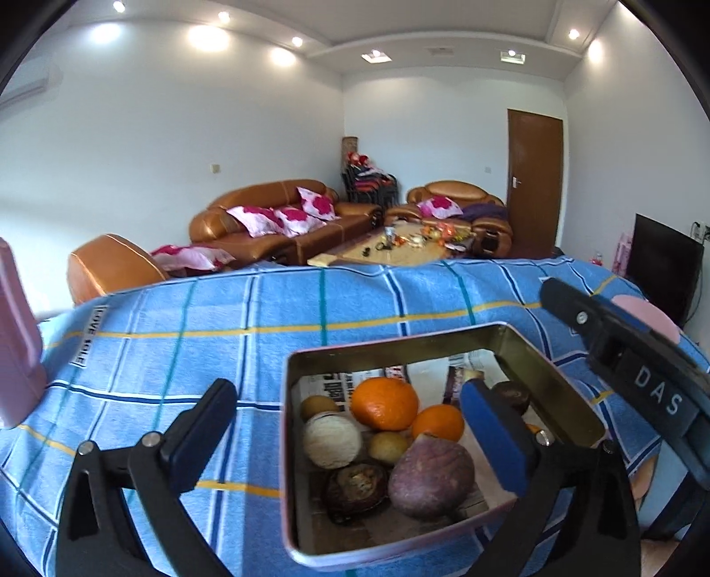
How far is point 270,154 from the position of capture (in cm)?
269.9

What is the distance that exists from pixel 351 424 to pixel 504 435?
9.2 centimetres

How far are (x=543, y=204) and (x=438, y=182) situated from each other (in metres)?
1.635

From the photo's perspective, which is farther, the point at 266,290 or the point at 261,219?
the point at 261,219

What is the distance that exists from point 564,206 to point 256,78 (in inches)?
172.29

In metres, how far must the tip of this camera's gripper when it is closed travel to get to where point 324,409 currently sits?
0.063

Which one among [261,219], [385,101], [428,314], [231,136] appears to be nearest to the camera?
[428,314]

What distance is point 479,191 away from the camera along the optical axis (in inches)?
121.59

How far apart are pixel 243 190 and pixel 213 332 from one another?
2491 millimetres

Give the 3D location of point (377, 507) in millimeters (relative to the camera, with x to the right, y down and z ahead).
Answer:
(18, 121, 127)

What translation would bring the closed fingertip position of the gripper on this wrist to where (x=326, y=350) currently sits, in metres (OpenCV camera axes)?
(-0.016, 0.001, 0.073)

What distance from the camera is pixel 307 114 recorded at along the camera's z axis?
3.033 meters

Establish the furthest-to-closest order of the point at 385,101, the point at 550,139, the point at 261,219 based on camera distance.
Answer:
the point at 385,101 > the point at 550,139 > the point at 261,219

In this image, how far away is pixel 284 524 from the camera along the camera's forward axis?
3.38 inches

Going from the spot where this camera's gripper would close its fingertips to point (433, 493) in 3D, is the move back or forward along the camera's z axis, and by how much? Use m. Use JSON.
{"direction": "back", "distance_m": 0.031}

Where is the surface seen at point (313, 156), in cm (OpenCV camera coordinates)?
(-46.2, -204.9, 335.0)

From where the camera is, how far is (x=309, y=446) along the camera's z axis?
0.446 feet

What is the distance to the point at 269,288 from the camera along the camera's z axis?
28.4 cm

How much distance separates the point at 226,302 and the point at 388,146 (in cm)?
425.6

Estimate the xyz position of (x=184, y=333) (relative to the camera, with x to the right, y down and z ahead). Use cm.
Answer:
(-17.0, 3.1, 24.7)

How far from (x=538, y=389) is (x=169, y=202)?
2.554 meters

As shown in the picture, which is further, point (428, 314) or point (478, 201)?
point (478, 201)

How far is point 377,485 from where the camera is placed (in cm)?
12.4

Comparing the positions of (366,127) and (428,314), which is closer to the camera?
(428,314)

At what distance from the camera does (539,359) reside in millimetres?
175

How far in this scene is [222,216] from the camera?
203.6cm

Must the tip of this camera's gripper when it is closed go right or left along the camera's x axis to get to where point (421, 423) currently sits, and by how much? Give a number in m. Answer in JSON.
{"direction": "right", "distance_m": 0.048}
